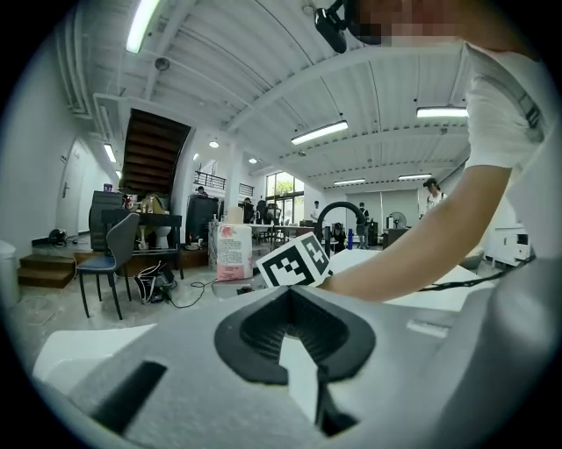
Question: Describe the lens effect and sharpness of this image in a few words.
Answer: Strong fisheye distortion, dark corners, slightly soft detail.

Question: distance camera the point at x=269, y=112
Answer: roughly 2.12 m

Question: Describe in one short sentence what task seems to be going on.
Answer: A person is reaching across a white surface beside a cube with a black-and-white marker pattern, perhaps to set up or handle something.

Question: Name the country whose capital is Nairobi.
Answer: Kenya

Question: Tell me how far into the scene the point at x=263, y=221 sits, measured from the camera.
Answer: roughly 3.76 m

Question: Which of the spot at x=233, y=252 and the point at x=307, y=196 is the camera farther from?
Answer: the point at x=307, y=196

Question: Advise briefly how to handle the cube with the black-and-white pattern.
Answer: Grip it by the edges, keeping the pattern uncovered.

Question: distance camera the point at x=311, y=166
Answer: roughly 4.33 m

